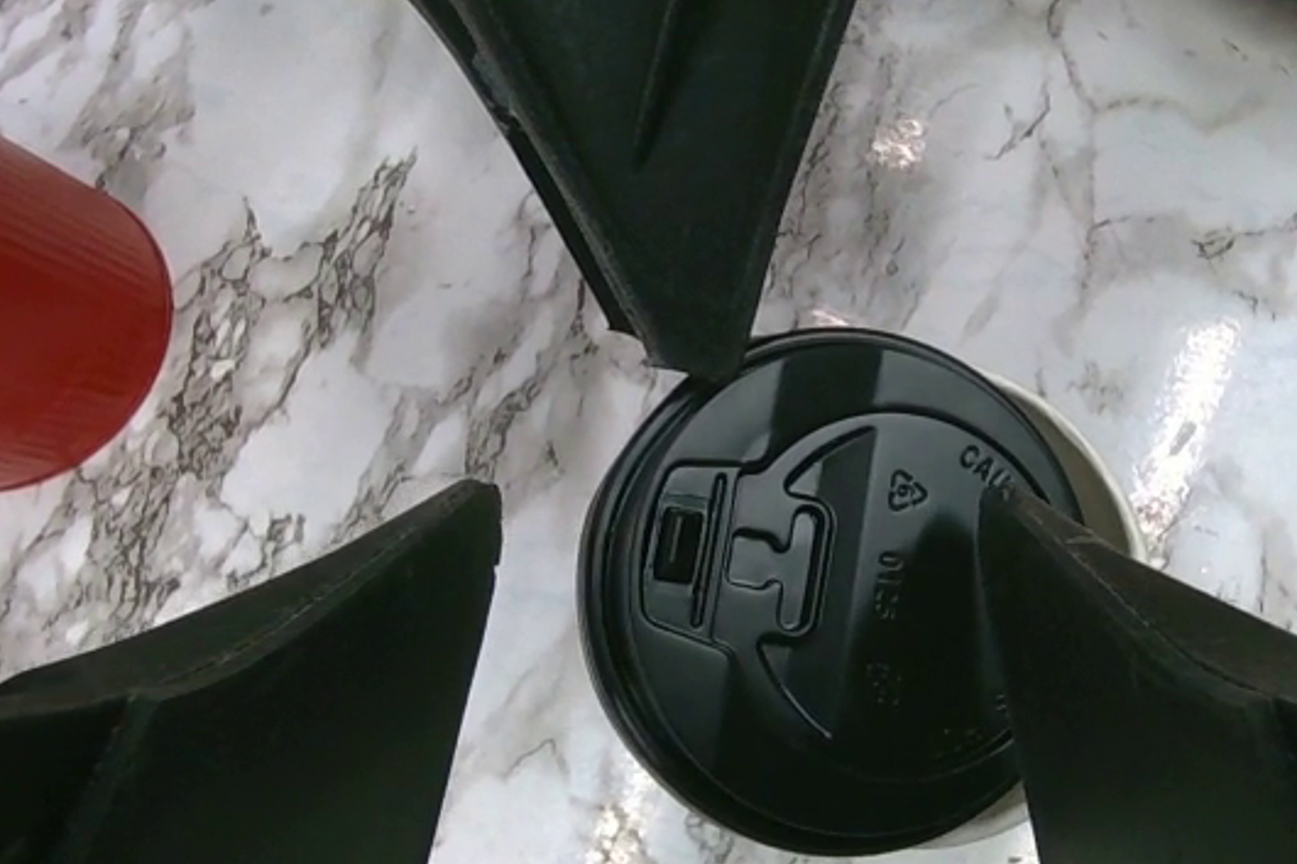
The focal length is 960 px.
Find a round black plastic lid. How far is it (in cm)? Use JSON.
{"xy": [784, 608], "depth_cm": 16.1}
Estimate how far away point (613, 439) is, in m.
0.295
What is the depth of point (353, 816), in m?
0.099
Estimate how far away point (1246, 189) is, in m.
0.305
